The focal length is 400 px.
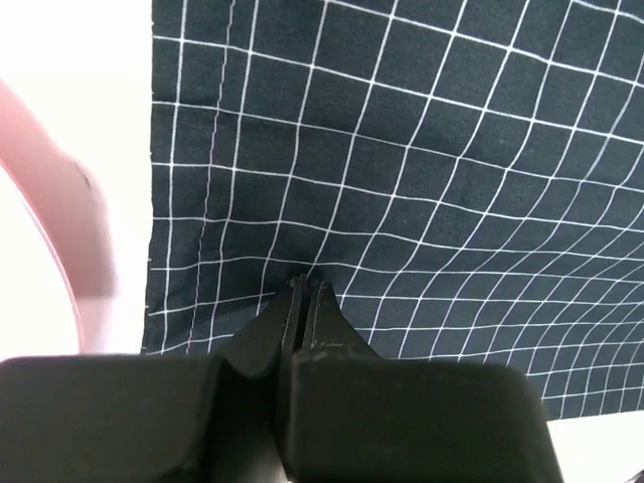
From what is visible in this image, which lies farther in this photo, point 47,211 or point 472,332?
point 472,332

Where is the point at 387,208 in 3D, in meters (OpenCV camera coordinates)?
(0.023, -0.013, 0.139)

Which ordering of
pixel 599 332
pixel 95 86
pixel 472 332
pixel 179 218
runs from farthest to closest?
1. pixel 599 332
2. pixel 472 332
3. pixel 179 218
4. pixel 95 86

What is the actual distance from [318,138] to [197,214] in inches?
1.79

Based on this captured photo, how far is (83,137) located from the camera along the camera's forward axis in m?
0.107

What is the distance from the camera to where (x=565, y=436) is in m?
0.244

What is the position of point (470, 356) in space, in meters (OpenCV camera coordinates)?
(0.073, 0.055, 0.193)

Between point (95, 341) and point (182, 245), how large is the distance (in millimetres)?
48

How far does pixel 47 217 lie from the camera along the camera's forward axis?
11.1cm

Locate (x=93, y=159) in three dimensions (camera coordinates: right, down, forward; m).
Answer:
(-0.064, -0.024, 0.110)

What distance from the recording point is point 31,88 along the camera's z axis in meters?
0.098

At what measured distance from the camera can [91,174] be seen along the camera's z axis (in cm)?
11.1

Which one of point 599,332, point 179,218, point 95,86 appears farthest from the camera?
point 599,332

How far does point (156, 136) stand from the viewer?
111mm

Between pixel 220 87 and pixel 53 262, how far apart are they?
0.231ft

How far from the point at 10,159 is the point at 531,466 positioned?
127 millimetres

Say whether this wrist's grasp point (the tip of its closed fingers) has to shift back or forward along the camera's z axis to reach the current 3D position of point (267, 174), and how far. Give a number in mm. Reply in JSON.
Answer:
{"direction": "back", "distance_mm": 24}

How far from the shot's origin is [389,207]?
0.457ft

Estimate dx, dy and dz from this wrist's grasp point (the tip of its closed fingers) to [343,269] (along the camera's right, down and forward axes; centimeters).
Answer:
(1.4, -0.8, 0.1)

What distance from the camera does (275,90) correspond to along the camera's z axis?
0.374ft

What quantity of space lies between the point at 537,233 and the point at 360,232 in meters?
0.074

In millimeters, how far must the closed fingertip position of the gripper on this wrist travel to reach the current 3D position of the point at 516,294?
99

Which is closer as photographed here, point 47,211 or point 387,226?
point 47,211

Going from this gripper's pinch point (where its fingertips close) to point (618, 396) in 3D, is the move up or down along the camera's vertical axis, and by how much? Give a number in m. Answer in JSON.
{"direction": "down", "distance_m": 0.074}

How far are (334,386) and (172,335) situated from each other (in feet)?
0.411

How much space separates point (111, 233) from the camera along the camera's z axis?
12.1cm
